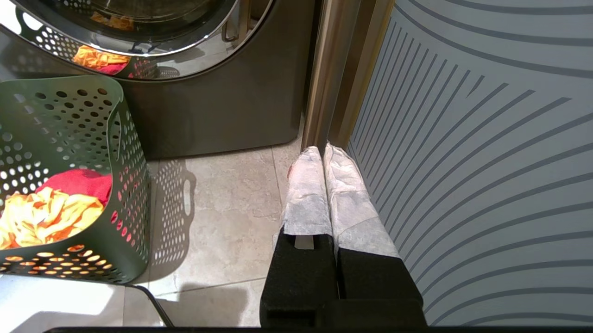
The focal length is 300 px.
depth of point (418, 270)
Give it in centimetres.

Depth: 27 centimetres.

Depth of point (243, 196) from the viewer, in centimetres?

I'd estimate 84 centimetres.

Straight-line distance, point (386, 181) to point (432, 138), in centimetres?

Straight line: 9 centimetres.

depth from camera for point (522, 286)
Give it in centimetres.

Somewhere near 17 centimetres.

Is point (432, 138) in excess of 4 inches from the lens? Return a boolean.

True

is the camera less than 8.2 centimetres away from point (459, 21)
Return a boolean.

False

